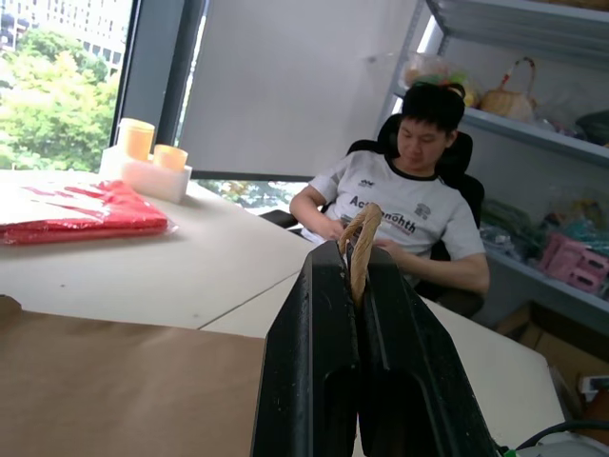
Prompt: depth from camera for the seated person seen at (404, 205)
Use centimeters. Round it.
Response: 114 cm

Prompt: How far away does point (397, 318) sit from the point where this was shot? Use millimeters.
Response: 65 mm

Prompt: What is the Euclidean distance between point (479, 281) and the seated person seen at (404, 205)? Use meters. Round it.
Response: 0.30 m

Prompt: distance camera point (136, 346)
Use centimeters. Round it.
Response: 31 cm

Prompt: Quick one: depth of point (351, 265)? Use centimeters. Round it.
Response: 8 cm

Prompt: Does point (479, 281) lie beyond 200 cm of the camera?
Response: no

